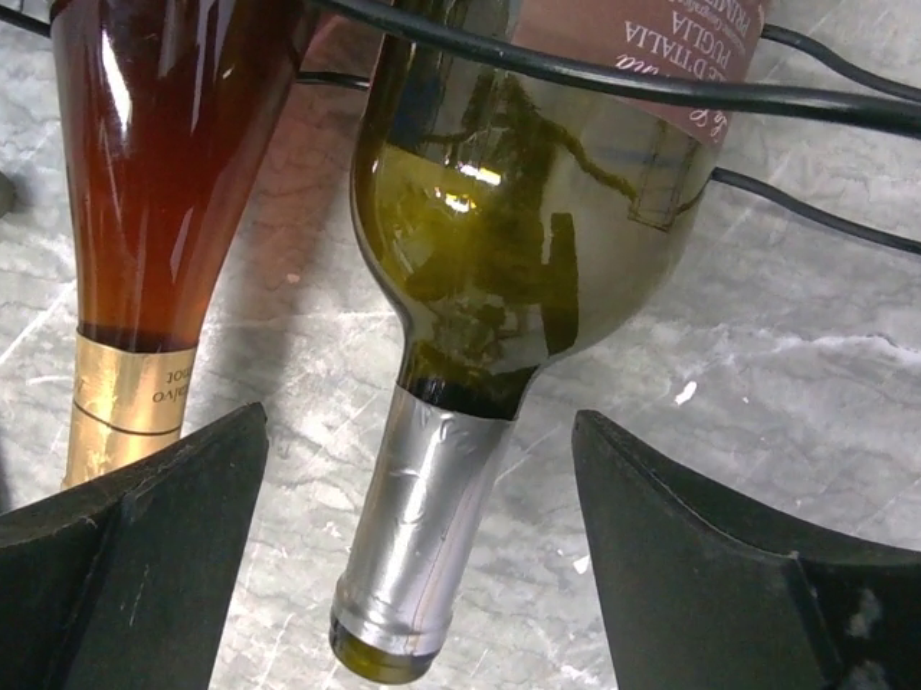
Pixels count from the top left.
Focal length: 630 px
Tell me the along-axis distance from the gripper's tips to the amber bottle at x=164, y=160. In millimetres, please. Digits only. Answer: 41
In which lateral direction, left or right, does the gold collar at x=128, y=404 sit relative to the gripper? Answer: left
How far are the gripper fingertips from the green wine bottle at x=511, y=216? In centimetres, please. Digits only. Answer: 5.8
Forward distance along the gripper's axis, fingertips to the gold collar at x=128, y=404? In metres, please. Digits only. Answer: 0.009
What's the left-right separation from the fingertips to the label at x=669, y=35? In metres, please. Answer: 0.043 to the right
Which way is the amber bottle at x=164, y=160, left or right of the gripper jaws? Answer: left
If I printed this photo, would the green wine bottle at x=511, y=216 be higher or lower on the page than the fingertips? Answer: higher
